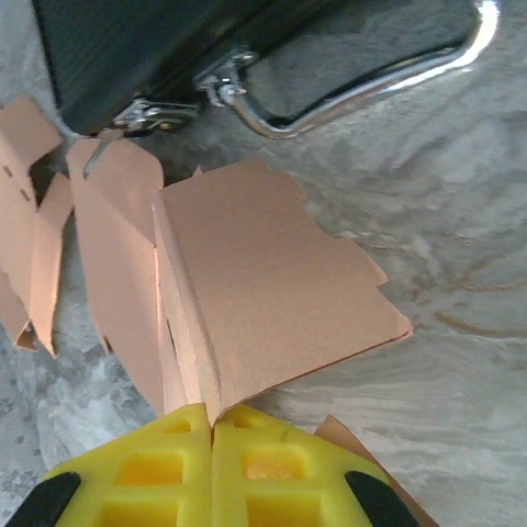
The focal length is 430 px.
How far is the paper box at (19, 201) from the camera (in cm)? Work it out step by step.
Real size ≈ 26.1 cm
Edge pixels: (4, 107), (44, 345)
Apparent size = √((44 − 4)² + (345 − 107)²) = 241 px
Depth = focal length × real size / apparent size = 430 × 26.1 / 241 = 46.6 cm
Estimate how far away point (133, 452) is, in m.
0.07
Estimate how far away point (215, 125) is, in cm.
23.7
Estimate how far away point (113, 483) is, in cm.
6.3
